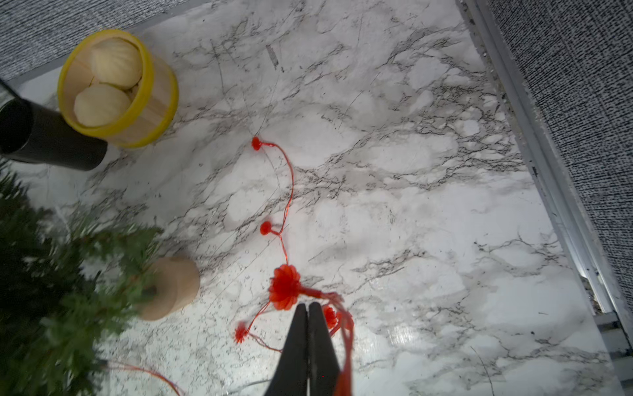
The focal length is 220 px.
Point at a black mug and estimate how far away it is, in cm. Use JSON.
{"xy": [75, 151], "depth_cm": 36.3}
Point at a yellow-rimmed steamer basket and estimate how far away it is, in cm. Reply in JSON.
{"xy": [146, 118], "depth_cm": 35.2}
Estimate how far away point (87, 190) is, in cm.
39.4
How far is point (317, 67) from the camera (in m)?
0.36
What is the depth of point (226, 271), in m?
0.34
